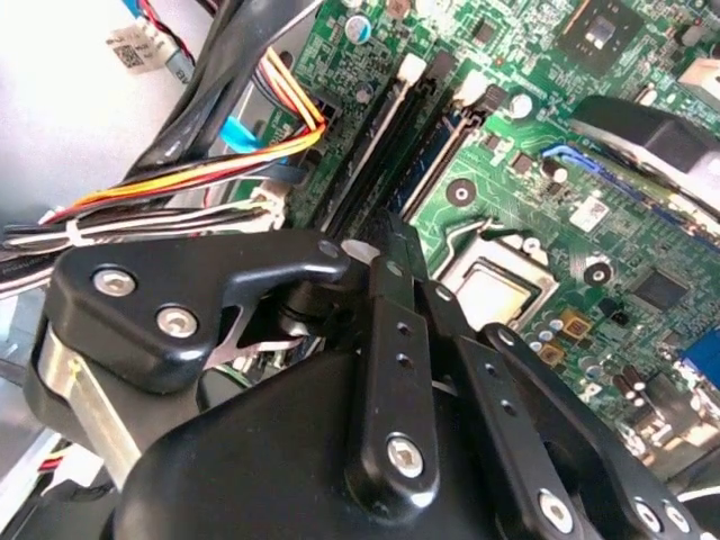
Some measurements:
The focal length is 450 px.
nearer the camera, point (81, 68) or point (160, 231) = point (160, 231)
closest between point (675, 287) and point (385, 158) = point (385, 158)
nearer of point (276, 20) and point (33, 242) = point (276, 20)
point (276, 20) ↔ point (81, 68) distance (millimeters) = 131
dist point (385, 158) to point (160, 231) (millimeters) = 83
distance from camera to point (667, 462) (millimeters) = 236
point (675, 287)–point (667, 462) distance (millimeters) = 106
